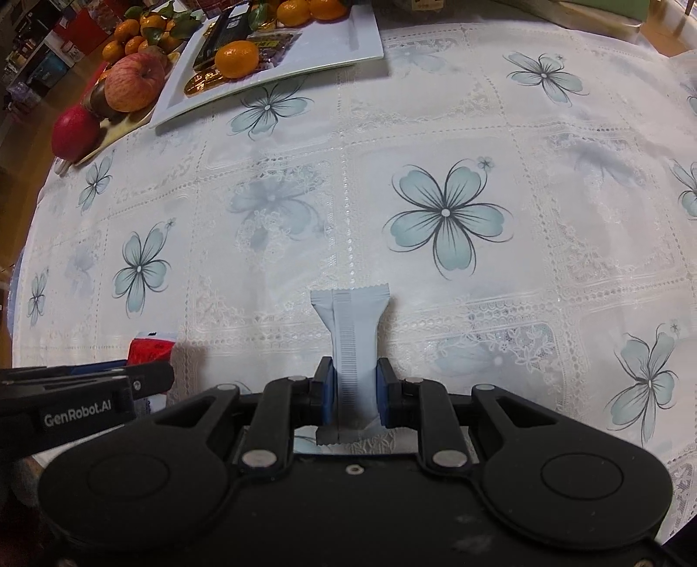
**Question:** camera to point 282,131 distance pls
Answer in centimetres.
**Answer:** 23.9

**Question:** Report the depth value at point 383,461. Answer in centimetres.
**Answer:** 5.7

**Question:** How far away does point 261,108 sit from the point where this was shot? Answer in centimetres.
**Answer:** 25.3

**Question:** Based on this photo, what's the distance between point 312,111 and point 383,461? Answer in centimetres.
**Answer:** 25.8

